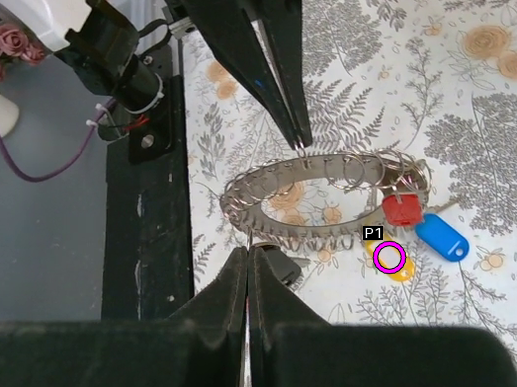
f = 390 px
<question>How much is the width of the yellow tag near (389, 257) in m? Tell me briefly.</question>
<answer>It's about 0.023 m across.</answer>
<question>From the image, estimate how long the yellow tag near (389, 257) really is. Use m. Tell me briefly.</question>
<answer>Estimated 0.047 m.</answer>
